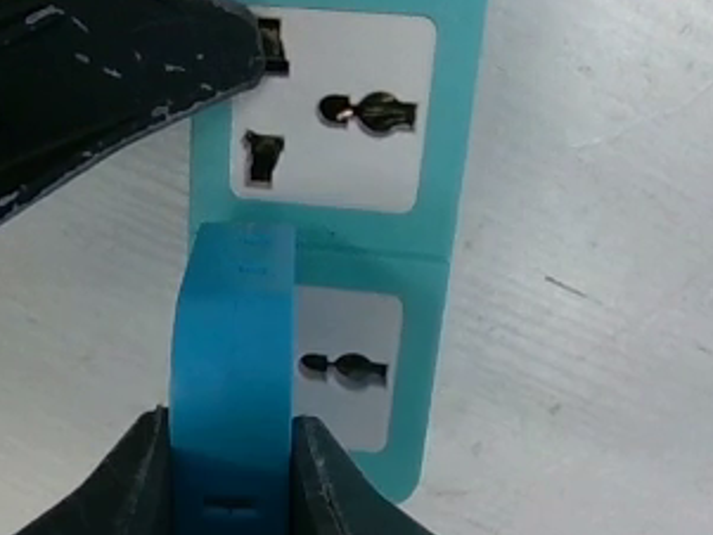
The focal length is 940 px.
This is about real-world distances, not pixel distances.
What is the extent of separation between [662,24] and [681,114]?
1.8 cm

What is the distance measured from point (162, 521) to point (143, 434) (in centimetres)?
3.4

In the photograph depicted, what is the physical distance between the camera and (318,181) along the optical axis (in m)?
0.166

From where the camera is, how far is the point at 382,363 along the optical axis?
177mm

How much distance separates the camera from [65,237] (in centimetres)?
20.3

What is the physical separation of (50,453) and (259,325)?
0.390 ft

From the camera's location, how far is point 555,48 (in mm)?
189

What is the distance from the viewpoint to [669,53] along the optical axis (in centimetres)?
19.0

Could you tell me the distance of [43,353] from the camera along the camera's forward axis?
21.4 centimetres

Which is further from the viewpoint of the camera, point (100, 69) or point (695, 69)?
point (695, 69)

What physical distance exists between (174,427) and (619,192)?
0.372 feet

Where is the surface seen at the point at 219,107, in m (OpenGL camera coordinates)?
(-0.024, 0.028, -0.163)

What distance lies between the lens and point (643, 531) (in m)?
0.227

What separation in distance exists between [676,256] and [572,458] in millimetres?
52

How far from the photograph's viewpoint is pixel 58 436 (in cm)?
22.1

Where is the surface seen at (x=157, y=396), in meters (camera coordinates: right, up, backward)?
(-0.048, -0.031, -0.217)

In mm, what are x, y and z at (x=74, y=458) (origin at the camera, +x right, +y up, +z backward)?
(-70, -47, -223)

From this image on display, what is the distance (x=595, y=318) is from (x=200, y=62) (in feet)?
0.348

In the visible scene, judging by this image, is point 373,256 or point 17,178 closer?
point 17,178

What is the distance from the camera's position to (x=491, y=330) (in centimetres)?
21.0

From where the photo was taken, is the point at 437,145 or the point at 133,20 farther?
the point at 437,145

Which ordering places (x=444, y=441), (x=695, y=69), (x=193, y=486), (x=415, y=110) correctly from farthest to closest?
(x=444, y=441) → (x=695, y=69) → (x=415, y=110) → (x=193, y=486)

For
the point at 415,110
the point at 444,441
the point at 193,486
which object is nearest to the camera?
the point at 193,486
